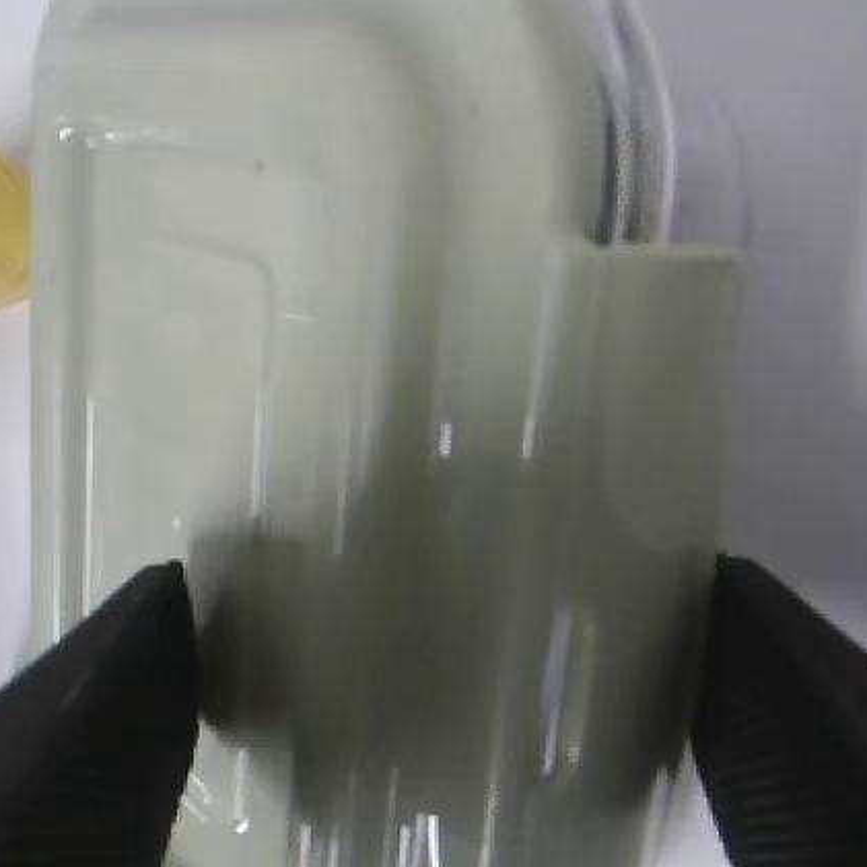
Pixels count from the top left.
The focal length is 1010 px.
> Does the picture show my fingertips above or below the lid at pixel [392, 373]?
below
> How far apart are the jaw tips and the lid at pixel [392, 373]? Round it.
around 4 centimeters
